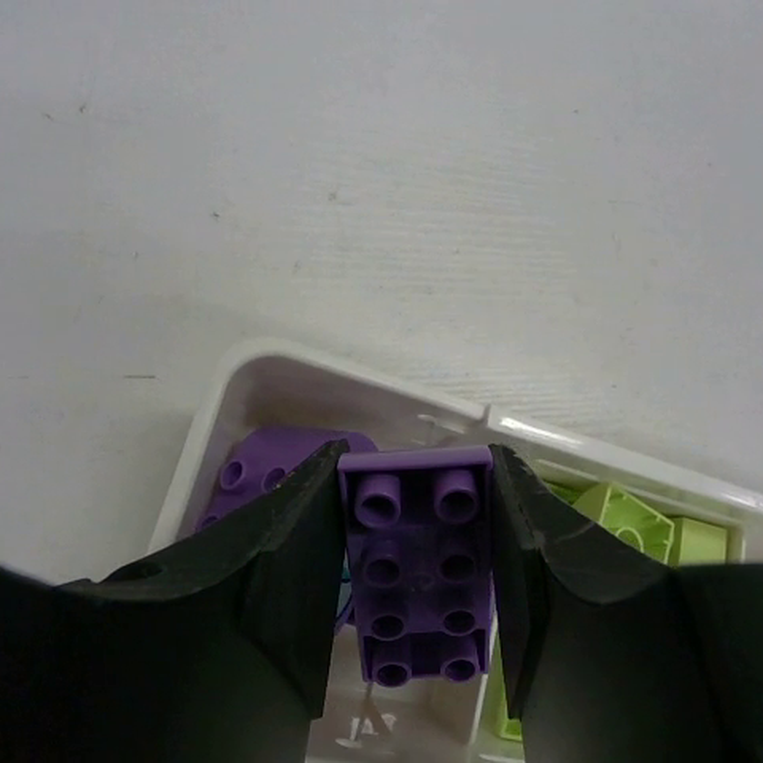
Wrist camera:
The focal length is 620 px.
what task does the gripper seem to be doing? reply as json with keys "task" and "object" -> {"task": "sorting blocks by colour into a divided bin", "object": "purple toy brick"}
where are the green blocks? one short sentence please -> the green blocks are in the right-hand section of the white bin.
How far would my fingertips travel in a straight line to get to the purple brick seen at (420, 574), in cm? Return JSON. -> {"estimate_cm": 2.7}
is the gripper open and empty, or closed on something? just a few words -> closed on something
